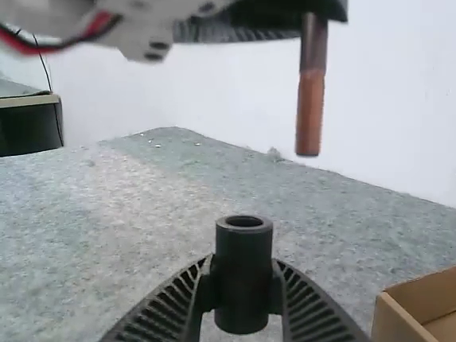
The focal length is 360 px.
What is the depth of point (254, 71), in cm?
60.5
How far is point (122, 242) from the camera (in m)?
0.35
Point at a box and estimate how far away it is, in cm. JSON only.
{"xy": [441, 324], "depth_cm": 26.8}
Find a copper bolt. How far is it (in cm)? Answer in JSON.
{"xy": [313, 40], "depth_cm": 12.3}
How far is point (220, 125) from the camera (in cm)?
69.8
